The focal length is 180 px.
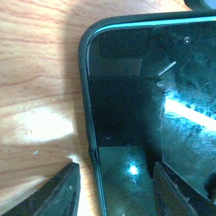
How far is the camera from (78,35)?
0.08 meters

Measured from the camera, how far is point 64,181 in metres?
0.07

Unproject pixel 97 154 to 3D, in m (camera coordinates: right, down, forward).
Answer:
(-0.005, 0.023, 0.089)

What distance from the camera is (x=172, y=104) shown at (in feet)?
0.27

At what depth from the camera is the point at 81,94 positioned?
0.09 metres

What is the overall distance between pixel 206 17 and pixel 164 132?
0.05 meters

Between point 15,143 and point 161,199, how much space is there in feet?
0.22

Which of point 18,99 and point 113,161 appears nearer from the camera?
point 18,99

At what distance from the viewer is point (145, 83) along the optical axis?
0.08m

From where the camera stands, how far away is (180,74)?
3.03 inches

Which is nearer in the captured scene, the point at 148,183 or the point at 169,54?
the point at 169,54

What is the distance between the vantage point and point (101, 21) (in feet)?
0.23

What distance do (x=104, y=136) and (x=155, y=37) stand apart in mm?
49

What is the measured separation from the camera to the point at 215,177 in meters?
0.10

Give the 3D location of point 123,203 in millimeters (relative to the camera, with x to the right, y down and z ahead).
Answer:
(9, 56, 102)

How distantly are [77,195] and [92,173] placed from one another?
0.79 inches

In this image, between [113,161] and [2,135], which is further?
[113,161]
